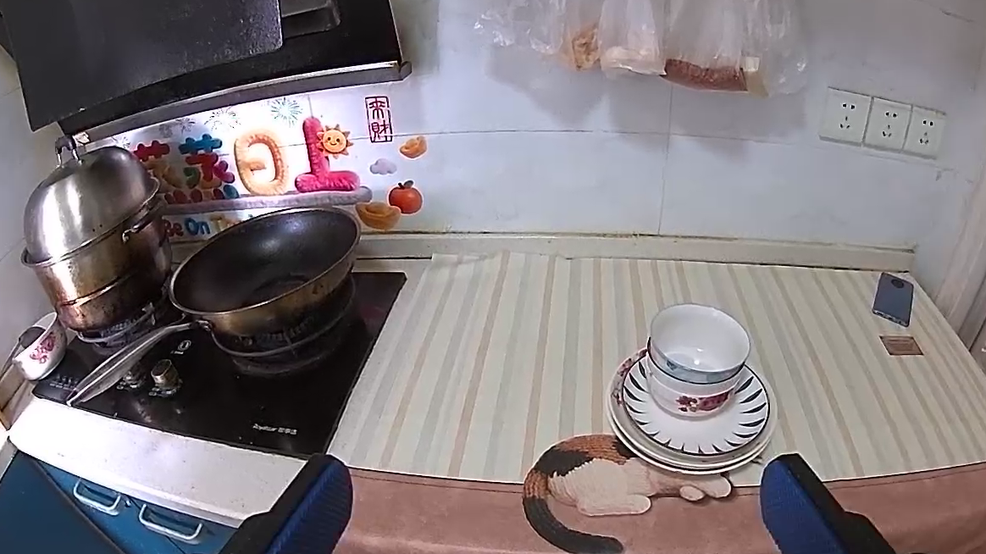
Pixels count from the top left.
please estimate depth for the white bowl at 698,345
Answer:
Roughly 23.6 inches from the viewpoint.
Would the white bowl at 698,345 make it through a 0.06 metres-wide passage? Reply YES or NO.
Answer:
NO
